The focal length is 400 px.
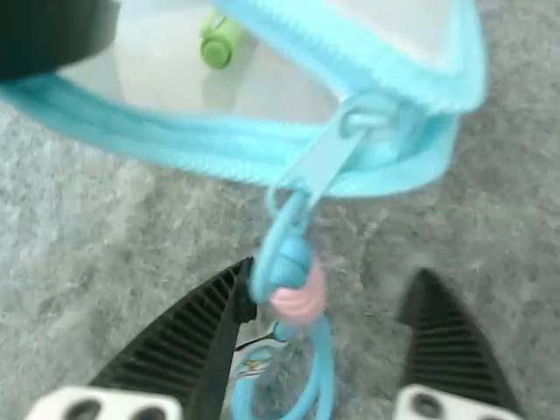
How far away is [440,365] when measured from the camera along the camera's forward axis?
0.278 feet

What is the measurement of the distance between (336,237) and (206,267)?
0.068m

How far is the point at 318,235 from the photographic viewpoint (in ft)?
0.661

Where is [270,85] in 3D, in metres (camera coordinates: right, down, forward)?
(-0.003, -0.074, 0.243)

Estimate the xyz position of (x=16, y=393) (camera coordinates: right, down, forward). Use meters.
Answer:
(-0.133, 0.096, 0.202)

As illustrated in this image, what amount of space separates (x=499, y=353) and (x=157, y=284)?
0.537 feet

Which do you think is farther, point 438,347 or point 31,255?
point 31,255

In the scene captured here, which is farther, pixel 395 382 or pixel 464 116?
pixel 464 116

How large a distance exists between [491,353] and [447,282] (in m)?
0.102

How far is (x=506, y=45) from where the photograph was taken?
217mm

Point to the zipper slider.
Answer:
(328, 152)

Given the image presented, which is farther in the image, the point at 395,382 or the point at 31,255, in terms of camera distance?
the point at 31,255

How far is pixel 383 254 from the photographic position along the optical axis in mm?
194

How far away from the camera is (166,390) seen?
81 millimetres

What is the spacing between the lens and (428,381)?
3.19 inches

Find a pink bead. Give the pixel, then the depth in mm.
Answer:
(297,297), 124 mm

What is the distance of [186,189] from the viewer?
0.222 m

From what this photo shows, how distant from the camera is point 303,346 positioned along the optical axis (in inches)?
7.31

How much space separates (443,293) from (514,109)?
14.4 centimetres
